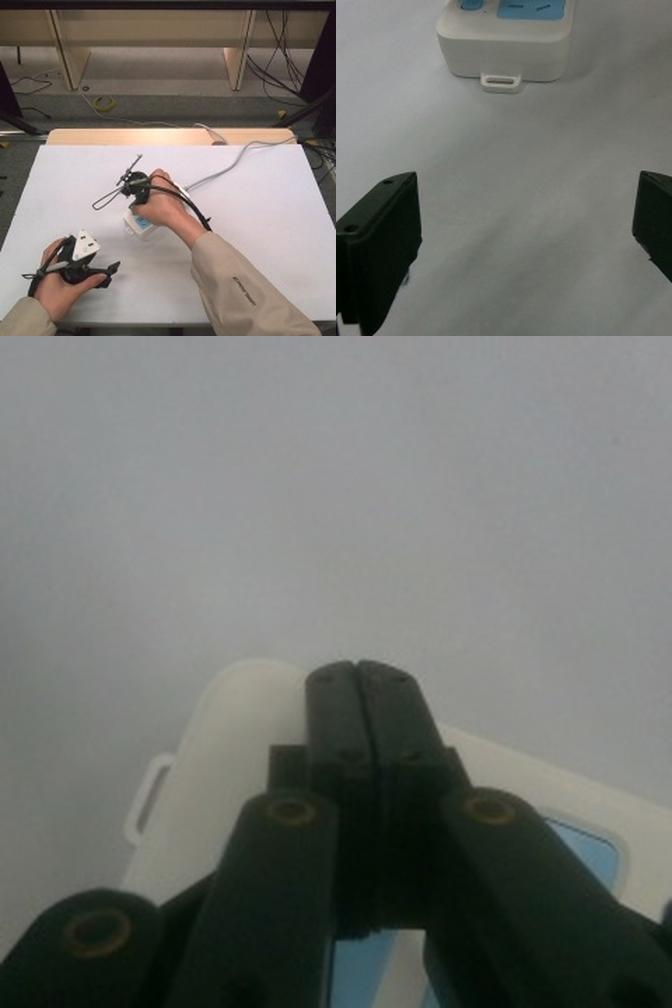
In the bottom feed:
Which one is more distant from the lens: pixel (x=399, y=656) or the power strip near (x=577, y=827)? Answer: pixel (x=399, y=656)
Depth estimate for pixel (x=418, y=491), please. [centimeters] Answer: around 15.7 cm
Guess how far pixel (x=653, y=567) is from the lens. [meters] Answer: around 0.158 m
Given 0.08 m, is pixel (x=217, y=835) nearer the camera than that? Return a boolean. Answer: false
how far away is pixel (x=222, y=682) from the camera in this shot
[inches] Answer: around 4.6 in
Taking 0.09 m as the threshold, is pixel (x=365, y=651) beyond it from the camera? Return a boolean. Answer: true
